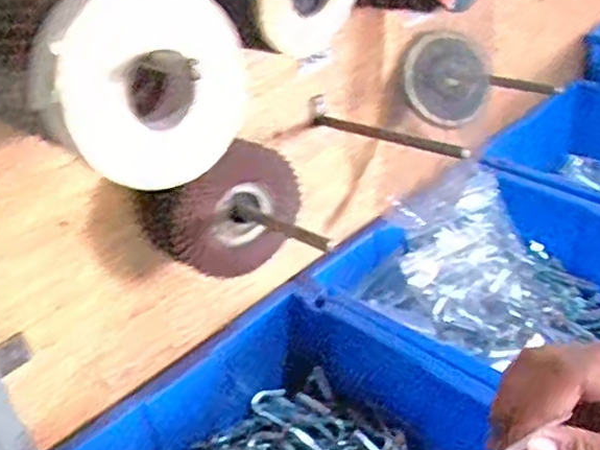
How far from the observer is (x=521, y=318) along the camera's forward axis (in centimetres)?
65.3

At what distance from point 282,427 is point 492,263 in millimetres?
275

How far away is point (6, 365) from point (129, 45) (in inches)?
9.94

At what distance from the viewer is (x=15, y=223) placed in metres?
0.424

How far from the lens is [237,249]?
1.573 ft

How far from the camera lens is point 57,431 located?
49.8 centimetres

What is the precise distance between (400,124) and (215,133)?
1.076 ft

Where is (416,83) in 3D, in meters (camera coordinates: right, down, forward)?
(0.115, -0.139, 0.640)

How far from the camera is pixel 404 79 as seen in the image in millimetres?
633

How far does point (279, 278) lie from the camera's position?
2.099ft

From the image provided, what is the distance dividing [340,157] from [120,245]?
0.251 meters

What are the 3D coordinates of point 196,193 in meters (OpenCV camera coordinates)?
(-0.070, -0.021, 0.451)

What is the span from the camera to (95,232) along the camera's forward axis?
1.518 ft

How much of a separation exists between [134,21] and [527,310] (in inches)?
20.16

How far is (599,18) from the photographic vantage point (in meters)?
1.426

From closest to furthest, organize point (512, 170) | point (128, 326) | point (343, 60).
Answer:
point (128, 326) → point (343, 60) → point (512, 170)

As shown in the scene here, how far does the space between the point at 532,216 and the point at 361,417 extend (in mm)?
297

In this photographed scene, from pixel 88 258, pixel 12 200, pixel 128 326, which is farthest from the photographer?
pixel 128 326

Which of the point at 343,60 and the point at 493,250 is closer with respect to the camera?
the point at 343,60

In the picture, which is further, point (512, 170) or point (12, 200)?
point (512, 170)

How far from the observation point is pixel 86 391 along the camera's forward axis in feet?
1.661

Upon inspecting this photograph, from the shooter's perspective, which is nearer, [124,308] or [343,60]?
[124,308]

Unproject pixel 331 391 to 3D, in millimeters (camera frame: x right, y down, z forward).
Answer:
(30, 159, 631)
